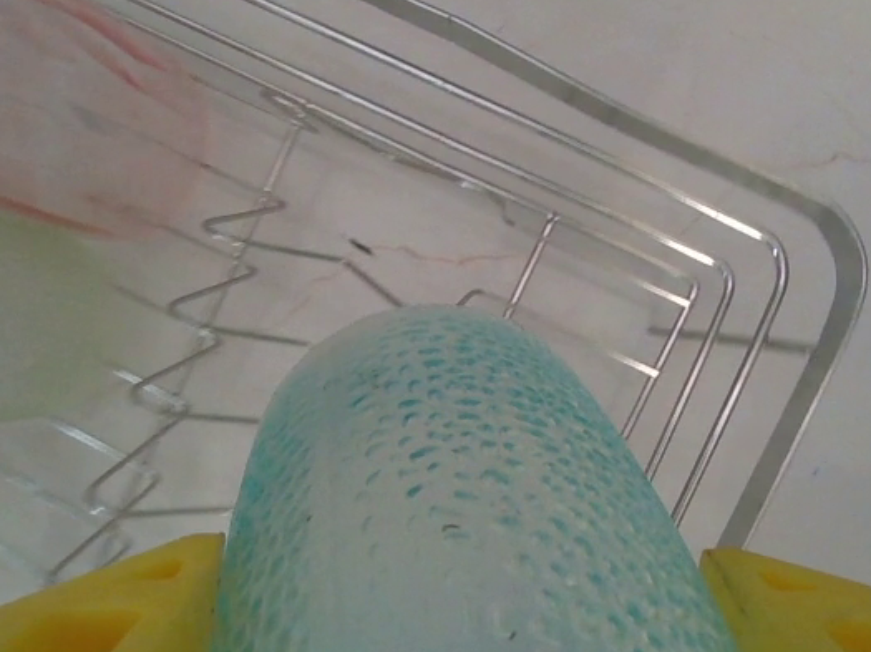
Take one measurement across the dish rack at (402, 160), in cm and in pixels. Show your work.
Real size ≈ 32.4 cm
Edges: (120, 282), (865, 282)
Apparent size = 865 − 120 = 745 px
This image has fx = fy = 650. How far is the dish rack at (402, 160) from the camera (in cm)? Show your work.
Distance from the camera = focal length × real size ÷ apparent size = 650 × 32.4 ÷ 745 = 28.3 cm
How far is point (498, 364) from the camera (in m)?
0.100
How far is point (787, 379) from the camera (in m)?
0.278
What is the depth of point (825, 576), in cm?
7.9
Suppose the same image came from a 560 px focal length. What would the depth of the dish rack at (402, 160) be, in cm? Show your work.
Distance from the camera = focal length × real size ÷ apparent size = 560 × 32.4 ÷ 745 = 24.4 cm
